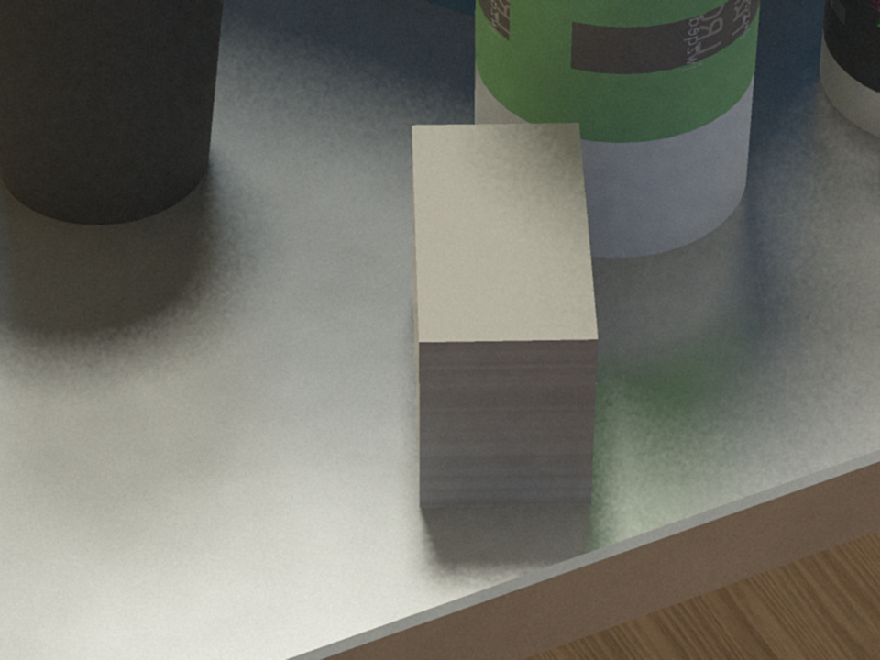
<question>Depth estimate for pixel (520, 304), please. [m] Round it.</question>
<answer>0.88 m</answer>
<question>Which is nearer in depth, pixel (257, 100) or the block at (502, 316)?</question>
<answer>the block at (502, 316)</answer>
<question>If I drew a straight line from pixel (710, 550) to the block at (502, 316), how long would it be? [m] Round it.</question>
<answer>0.09 m</answer>
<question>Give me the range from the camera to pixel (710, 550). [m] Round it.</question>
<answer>0.92 m</answer>
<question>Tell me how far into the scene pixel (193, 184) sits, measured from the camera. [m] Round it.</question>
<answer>1.00 m</answer>
